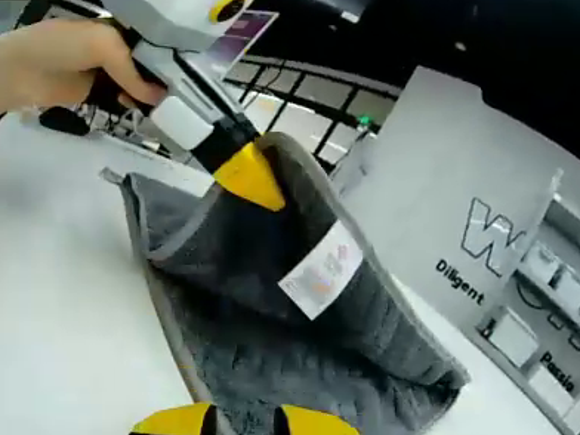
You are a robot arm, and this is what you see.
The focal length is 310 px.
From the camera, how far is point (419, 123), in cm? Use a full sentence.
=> From the look of it, point (419, 123) is 282.9 centimetres from the camera.
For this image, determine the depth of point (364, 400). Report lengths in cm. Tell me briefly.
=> The picture puts point (364, 400) at a depth of 19.8 centimetres.
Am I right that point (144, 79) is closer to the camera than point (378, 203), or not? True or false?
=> true
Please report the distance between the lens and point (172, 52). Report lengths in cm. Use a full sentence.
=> In this image, the depth of point (172, 52) is roughly 16.0 centimetres.
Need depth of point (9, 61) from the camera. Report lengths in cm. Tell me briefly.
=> The distance from the camera to point (9, 61) is 10.8 centimetres.
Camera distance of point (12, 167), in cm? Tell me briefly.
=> The z-distance from the camera to point (12, 167) is 20.5 centimetres.
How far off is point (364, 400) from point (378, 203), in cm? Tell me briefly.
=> The distance of point (378, 203) from point (364, 400) is about 282.3 centimetres.
